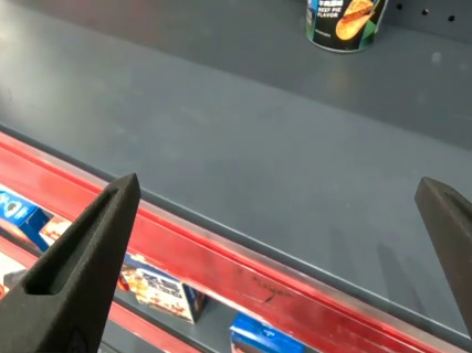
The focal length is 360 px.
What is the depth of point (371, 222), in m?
0.187
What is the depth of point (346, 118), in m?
0.231
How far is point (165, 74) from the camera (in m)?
0.247
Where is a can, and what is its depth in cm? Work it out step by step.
Position in the image: (343, 21)
Opposite edges: (306, 26), (378, 26)
Size in pixels = 378 − 306 = 72 px
Real size ≈ 5.4 cm
Distance = focal length × real size / size in pixels = 360 × 5.4 / 72 = 27.0 cm
